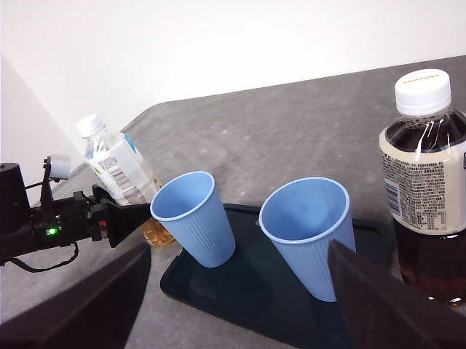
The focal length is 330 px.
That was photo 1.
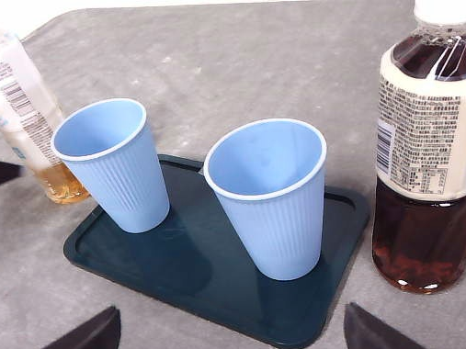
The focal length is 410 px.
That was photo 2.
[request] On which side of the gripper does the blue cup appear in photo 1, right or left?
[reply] right
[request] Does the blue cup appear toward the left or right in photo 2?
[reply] left
